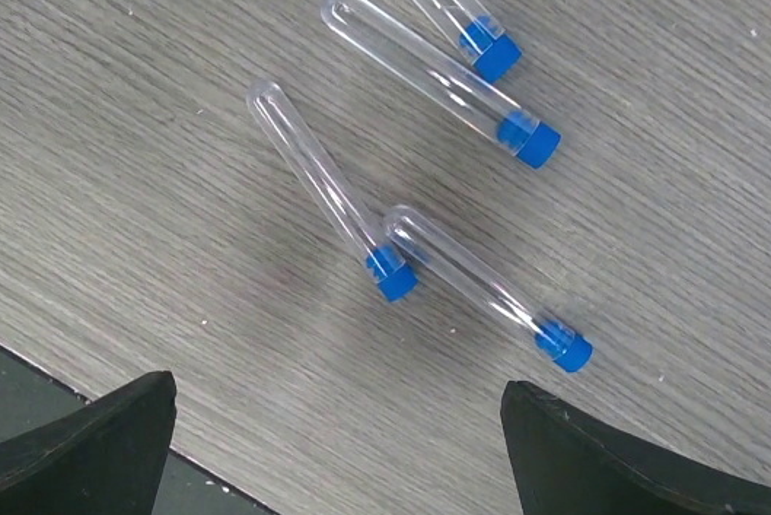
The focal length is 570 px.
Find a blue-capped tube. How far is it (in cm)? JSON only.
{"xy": [417, 234], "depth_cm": 19.6}
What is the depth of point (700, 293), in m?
0.191
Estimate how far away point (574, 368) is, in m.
0.193
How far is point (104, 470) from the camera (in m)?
0.107
